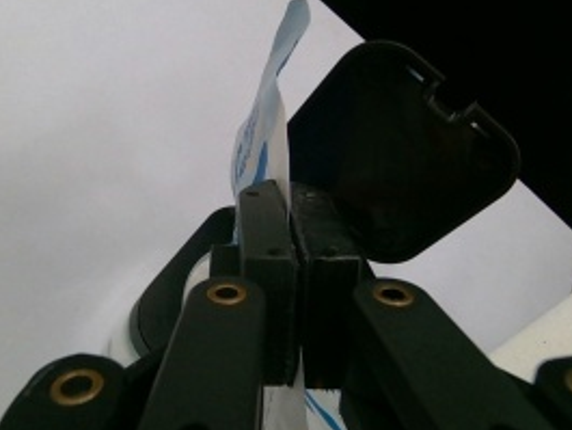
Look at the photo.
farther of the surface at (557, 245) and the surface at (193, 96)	the surface at (557, 245)
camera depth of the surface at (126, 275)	240 millimeters
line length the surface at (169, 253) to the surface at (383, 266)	148 millimeters
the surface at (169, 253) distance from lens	257 millimeters
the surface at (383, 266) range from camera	327 millimeters
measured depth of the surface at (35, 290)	215 millimeters
